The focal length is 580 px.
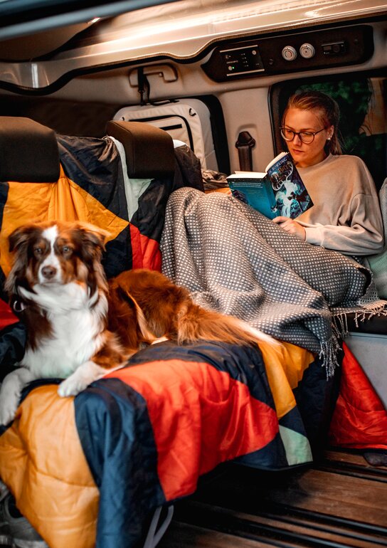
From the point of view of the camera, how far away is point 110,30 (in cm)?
354

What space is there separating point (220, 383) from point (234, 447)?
0.85ft

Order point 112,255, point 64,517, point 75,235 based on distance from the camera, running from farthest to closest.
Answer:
point 112,255 > point 75,235 > point 64,517

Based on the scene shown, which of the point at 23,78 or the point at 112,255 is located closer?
the point at 112,255

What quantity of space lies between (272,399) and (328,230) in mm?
1139

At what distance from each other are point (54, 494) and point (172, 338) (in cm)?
89

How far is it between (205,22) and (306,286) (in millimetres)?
1679

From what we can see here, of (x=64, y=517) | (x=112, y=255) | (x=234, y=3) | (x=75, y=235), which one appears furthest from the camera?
(x=234, y=3)

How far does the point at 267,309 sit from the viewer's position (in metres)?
2.59

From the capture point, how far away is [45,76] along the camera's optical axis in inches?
148

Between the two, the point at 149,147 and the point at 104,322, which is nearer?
the point at 104,322

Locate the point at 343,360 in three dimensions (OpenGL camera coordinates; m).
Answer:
(0.72, -0.42, -2.79)

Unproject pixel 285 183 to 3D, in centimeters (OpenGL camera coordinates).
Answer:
(47, 47, -298)

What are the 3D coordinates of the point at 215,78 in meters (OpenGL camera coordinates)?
(0.14, 1.20, -3.55)

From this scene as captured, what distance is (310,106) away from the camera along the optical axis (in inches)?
137

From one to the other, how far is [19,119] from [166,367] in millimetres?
1176

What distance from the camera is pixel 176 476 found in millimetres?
1821

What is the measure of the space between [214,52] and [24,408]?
2398 millimetres

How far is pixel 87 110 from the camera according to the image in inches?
152

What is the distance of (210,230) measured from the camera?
2.79 meters

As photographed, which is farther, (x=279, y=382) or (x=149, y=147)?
(x=149, y=147)

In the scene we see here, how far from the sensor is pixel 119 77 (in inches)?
147

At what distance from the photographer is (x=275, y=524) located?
2104 millimetres
